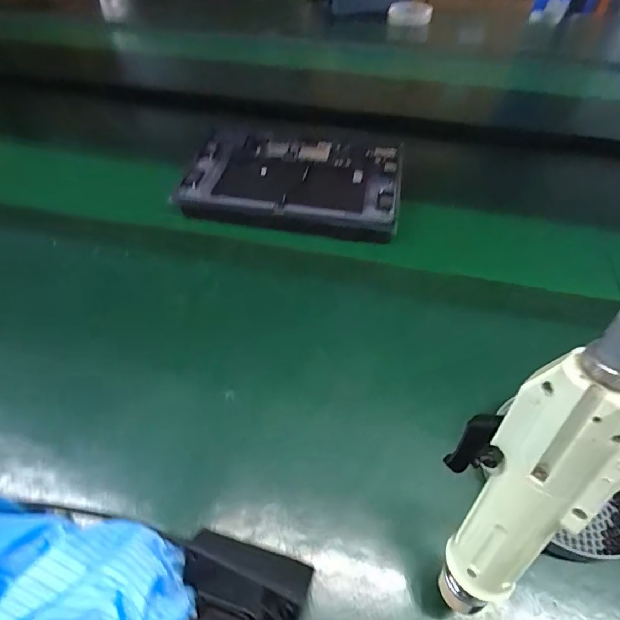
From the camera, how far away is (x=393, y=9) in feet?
3.055

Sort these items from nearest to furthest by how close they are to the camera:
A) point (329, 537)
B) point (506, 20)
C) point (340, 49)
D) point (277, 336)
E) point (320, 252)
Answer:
point (320, 252) < point (277, 336) < point (329, 537) < point (340, 49) < point (506, 20)

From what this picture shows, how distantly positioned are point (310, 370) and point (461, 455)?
385mm

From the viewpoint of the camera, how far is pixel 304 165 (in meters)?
0.534

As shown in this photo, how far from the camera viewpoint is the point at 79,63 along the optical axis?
78.1cm

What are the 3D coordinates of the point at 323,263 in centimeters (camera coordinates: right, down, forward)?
(1.4, -5.0, 46.0)

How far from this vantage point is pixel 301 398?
1.976ft

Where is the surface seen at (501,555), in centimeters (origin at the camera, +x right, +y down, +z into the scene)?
(8.8, 11.3, 19.4)

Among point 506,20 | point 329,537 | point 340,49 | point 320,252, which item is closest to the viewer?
point 320,252

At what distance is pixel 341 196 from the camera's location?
1.633ft

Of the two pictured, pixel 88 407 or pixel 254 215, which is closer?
pixel 254 215

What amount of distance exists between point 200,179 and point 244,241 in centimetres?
10.5

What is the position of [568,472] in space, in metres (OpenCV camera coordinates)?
(0.095, 0.060, 0.155)

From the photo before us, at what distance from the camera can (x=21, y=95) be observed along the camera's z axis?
828mm

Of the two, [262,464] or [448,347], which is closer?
[448,347]

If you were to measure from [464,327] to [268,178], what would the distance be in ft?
0.967

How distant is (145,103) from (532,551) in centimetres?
82.4

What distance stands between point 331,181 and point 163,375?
35.5cm

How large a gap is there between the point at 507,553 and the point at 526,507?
1.43 inches

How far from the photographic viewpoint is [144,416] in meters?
0.612

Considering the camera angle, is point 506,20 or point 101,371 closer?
point 101,371

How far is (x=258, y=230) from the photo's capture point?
477mm

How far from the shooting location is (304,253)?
0.467m
